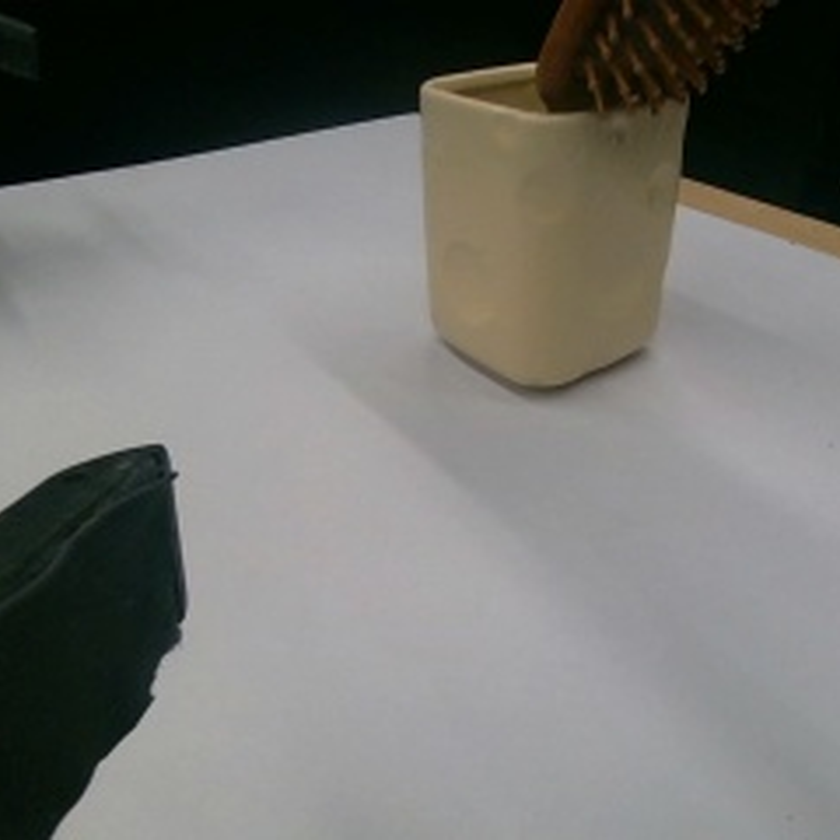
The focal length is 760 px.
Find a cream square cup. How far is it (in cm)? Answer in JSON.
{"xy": [551, 183], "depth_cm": 25.7}
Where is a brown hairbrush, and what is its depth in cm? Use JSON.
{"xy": [631, 50], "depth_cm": 24.0}
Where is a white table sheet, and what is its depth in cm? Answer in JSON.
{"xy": [554, 624], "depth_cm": 21.5}
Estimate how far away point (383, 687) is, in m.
0.199
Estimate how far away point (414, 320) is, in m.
0.369
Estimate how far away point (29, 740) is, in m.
0.062
